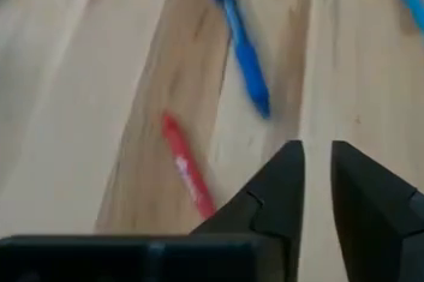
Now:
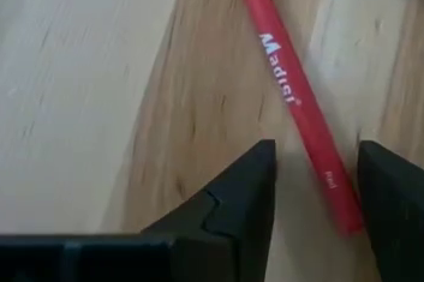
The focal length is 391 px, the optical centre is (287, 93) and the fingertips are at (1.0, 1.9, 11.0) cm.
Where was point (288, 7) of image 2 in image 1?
[194, 136]
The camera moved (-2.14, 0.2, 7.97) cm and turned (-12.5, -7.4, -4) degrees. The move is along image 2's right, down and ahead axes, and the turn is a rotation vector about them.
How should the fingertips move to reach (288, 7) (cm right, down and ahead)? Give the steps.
Same point in image 1: (194, 136)
Lens distortion: small
Without the rotation = (194, 136) rotated by (12.5, 7.4, 4) degrees = (246, 46)
Parallax in x = 246 - 288 = -42 px
Pixels from centre = 246 - 287 = -41 px
Depth = (focal length * move right - pixels from centre * move ahead) / parallax = (391 * (-2.14) - (-41) * 7.97) / (-42) = (-836.74 - (-326.77)) / (-42) = -509.97 / (-42) = 12.1 cm
Right of the camera = (x - centre x) * depth / focal length = (288 - 287) * 12.1 / 391 = 0.0 cm
Down from the camera = (y - centre y) * depth / focal length = (7 - 93) * 12.1 / 391 = -2.7 cm
Offset = (right, down, depth) - fingertips = (0.0, -2.7, 12.1) - (1.0, 1.9, 11.0) = (-1.0, -4.6, 1.1) cm
Between the fingers? no
